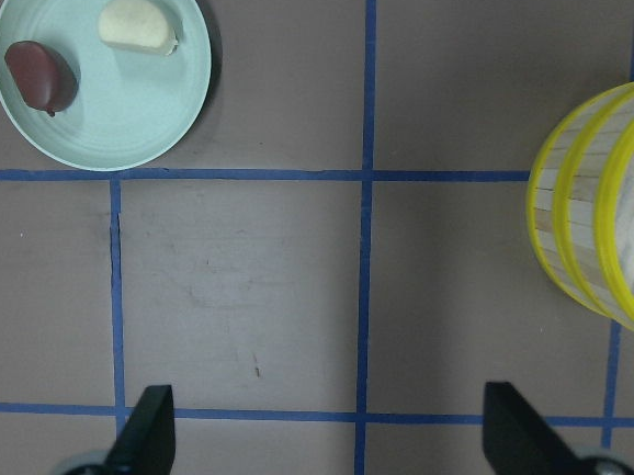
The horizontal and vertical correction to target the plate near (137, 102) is 15 cm to the left and 13 cm up.
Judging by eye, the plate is 48 cm from the camera.
